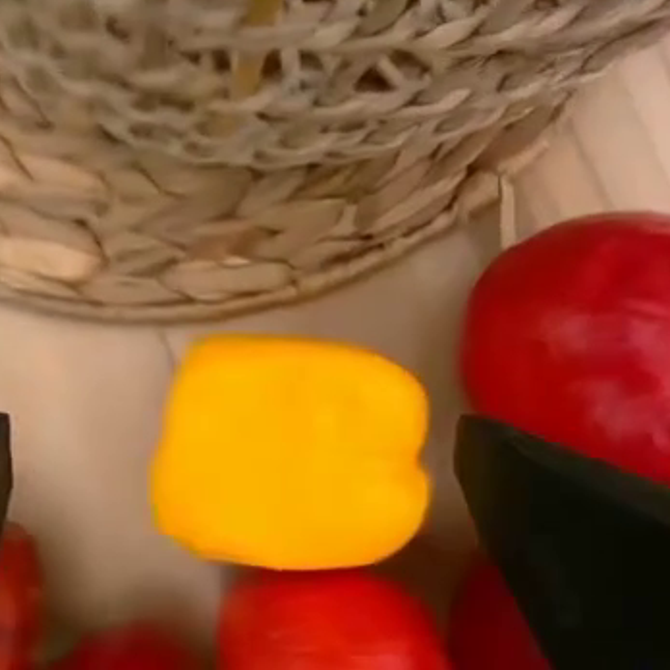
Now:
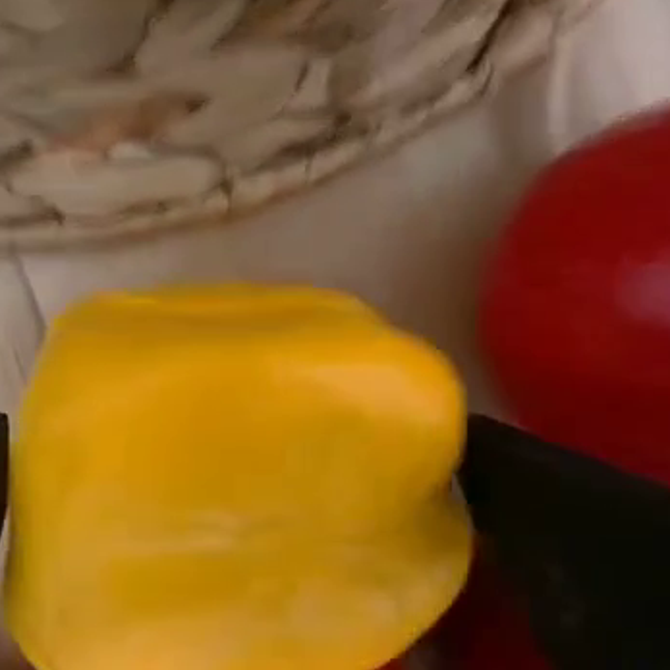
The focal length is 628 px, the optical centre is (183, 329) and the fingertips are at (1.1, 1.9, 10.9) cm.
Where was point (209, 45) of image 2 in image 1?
[282, 200]
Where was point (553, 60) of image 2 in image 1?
[502, 201]
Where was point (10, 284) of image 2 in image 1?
[157, 345]
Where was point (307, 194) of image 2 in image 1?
[348, 286]
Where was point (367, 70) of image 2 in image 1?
[380, 210]
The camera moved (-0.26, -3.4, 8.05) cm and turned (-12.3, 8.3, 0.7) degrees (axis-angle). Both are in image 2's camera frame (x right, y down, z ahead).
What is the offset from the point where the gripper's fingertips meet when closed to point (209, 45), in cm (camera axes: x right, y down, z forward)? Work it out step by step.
Match in image 1: (282, 200)
Lens distortion: small
With the camera's turn undone = (282, 200) rotated by (12.3, -8.3, -0.7) degrees = (191, 52)
Disparity in x = 191 - 209 = -18 px
Pixels from centre = 191 - 183 = 8 px
Depth = (focal length × move right - pixels from centre × move ahead) / disparity = (628 × (-0.26) - 8 × 8.05) / (-18) = (-163.28 - 64.4) / (-18) = -227.68 / (-18) = 12.6 cm
Right of the camera = (x - centre x) × depth / focal length = (209 - 183) × 12.6 / 628 = 0.5 cm
Down from the camera = (y - centre y) × depth / focal length = (45 - 329) × 12.6 / 628 = -5.7 cm
From the fingertips = (right, down, depth) - fingertips = (0.5, -5.7, 12.6) - (1.1, 1.9, 10.9) = (-0.6, -7.6, 1.7) cm
Between the fingers? no
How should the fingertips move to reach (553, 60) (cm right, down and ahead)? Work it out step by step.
Match in image 1: (502, 201)
Lens distortion: small
With the camera's turn undone = (502, 201) rotated by (12.3, -8.3, -0.7) degrees = (409, 61)
Disparity in x = 409 - 553 = -144 px
Pixels from centre = 409 - 183 = 226 px
Depth = (focal length × move right - pixels from centre × move ahead) / disparity = (628 × (-0.26) - 226 × 8.05) / (-144) = (-163.28 - 1819.3) / (-144) = -1982.58 / (-144) = 13.8 cm
Right of the camera = (x - centre x) × depth / focal length = (553 - 183) × 13.8 / 628 = 8.1 cm
Down from the camera = (y - centre y) × depth / focal length = (60 - 329) × 13.8 / 628 = -5.9 cm
From the fingertips = (right, down, depth) - fingertips = (8.1, -5.9, 13.8) - (1.1, 1.9, 10.9) = (7.0, -7.8, 2.9) cm
Between the fingers? no
